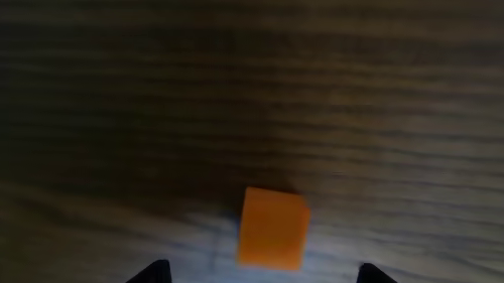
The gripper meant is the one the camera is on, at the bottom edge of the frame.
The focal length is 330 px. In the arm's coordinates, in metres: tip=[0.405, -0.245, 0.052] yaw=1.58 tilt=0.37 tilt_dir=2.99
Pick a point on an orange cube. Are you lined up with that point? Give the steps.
Orange cube: pixel (274, 210)
Spot straight below the gripper: (257, 240)
Gap right in the image ≈ 0.006 m
Gap up in the image ≈ 0.013 m
Image right, in the arm's axes = (cos(yaw), sin(yaw)) = (cos(1.58), sin(1.58)) = (-0.009, 1.000)
Image up, in the arm's axes = (-sin(yaw), cos(yaw)) = (-1.000, -0.009)
Move = gap right × image right + gap up × image up = 0.006 × (-0.009, 1.000) + 0.013 × (-1.000, -0.009) = (-0.013, 0.006) m
New position = tip + move = (0.405, -0.245) + (-0.013, 0.006) = (0.392, -0.239) m
Length of the move = √((-0.013)² + 0.006²) = 0.014 m
Lined up (within 0.02 m)? 0.014 < 0.02, so yes
